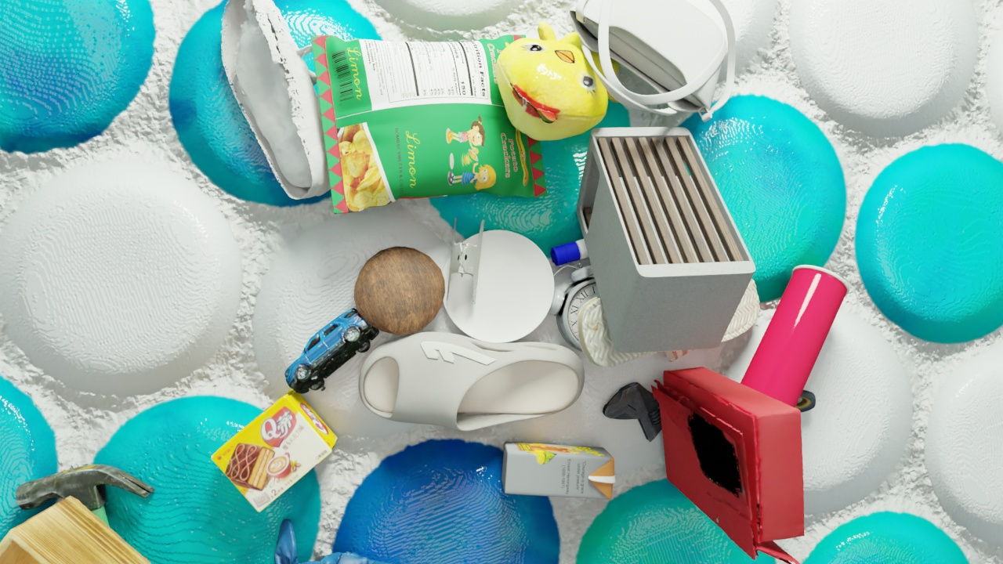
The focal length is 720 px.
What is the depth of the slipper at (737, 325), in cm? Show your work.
Opposite edges: (578, 335), (759, 315)
Physical size across the line of sight ≈ 21.5 cm
Apparent size = sqrt((759 - 578)^2 + (335 - 315)^2) = 182 px
Depth = focal length * physical size / apparent size = 720 * 21.5 / 182 = 85.1 cm
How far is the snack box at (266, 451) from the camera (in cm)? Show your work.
Opposite edges: (234, 485), (317, 414)
Physical size across the line of sight ≈ 12.3 cm
Apparent size = sqrt((317 - 234)^2 + (485 - 414)^2) = 109 px
Depth = focal length * physical size / apparent size = 720 * 12.3 / 109 = 81.2 cm
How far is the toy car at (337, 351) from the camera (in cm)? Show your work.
Opposite edges: (289, 387), (365, 320)
Physical size across the line of sight ≈ 11.5 cm
Apparent size = sqrt((365 - 289)^2 + (387 - 320)^2) = 101 px
Depth = focal length * physical size / apparent size = 720 * 11.5 / 101 = 82.0 cm
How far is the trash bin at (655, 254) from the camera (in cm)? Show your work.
Opposite edges: (636, 128), (693, 349)
Physical size across the line of sight ≈ 24.7 cm
Apparent size = sqrt((693 - 636)^2 + (349 - 128)^2) = 228 px
Depth = focal length * physical size / apparent size = 720 * 24.7 / 228 = 78.0 cm
